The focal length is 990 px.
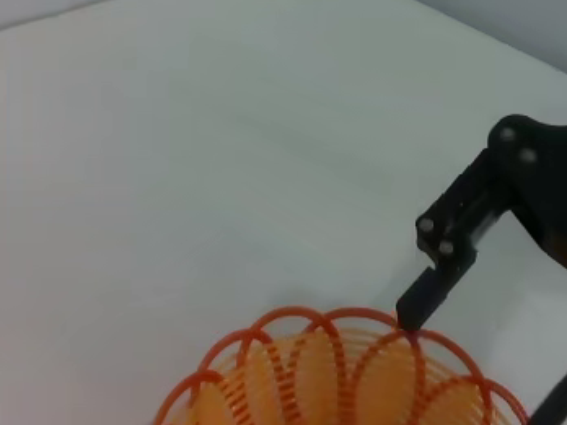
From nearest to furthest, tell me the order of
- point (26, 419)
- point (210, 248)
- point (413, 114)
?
point (26, 419) < point (210, 248) < point (413, 114)

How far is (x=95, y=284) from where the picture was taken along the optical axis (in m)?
0.454

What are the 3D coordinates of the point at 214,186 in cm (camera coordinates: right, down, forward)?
(-3.8, -1.4, 54.9)

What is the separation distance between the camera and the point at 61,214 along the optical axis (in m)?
0.486

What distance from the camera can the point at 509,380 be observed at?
50.0 cm

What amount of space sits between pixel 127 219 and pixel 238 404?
15.2cm

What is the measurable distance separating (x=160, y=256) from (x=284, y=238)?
3.00 inches

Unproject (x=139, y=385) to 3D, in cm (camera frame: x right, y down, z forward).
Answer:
(-5.9, 7.1, 41.6)

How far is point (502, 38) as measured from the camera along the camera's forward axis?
928 mm

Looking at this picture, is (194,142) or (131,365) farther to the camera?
(194,142)

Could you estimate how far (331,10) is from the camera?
0.830 m

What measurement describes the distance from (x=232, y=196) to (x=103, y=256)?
0.325 feet

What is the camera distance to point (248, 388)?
38.3 centimetres

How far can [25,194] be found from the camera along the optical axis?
48.8 centimetres

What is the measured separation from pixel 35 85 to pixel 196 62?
0.127 meters

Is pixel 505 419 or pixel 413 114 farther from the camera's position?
pixel 413 114

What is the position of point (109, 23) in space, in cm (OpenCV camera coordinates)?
(-11.6, -12.6, 66.3)

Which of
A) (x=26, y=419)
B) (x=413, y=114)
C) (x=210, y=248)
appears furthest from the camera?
(x=413, y=114)

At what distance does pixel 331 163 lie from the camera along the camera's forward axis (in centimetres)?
61.4

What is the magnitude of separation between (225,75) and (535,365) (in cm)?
28.2

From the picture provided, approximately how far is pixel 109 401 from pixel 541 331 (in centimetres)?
25.2

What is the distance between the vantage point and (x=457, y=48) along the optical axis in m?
0.860

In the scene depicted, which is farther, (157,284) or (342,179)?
(342,179)
